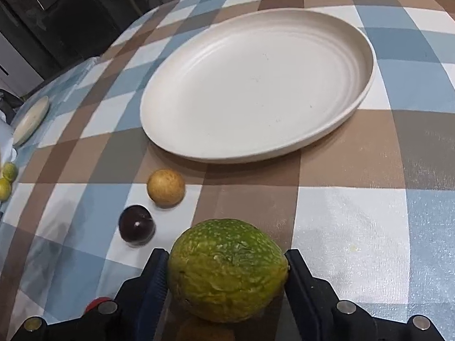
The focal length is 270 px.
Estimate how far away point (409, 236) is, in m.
0.12
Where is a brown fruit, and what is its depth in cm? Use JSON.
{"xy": [204, 339], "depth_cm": 11.6}
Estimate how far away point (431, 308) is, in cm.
9.8
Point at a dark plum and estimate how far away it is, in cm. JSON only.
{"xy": [137, 224], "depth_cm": 17.2}
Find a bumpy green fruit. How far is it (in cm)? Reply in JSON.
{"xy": [226, 276], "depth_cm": 10.0}
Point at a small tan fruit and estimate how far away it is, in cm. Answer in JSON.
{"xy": [165, 187], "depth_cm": 17.6}
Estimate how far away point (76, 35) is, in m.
1.69
